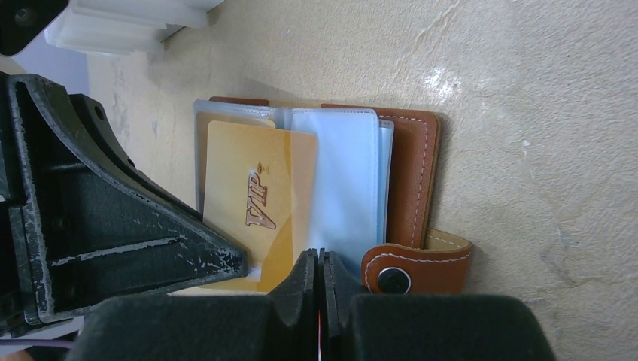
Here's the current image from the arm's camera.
1. How far from pixel column 79, row 62 is pixel column 406, row 118?
1) 64.1 centimetres
2) 133.4 centimetres
3) 30.8 centimetres
1) 64.1 centimetres
2. distance camera pixel column 82, row 245
1) 7.7 centimetres
2) 13.9 centimetres
3) 4.2 centimetres
4) 25.3 centimetres
2) 13.9 centimetres
3. Compute the norm of the vector from pixel column 261, row 228 to pixel column 561, row 41.
1) 13.5 centimetres
2) 1.4 centimetres
3) 2.9 centimetres
4) 6.3 centimetres
1) 13.5 centimetres
4. What is the true 3D distance from pixel column 320, row 154 to pixel column 285, row 131?
1) 1.1 centimetres
2) 2.2 centimetres
2) 2.2 centimetres
5. Let me know the depth of pixel column 320, row 154.
1) 13.9 centimetres
2) 23.0 centimetres
1) 13.9 centimetres
6. Which sits further from the lens, pixel column 406, row 118 or pixel column 285, row 131?
1) pixel column 406, row 118
2) pixel column 285, row 131
2) pixel column 285, row 131
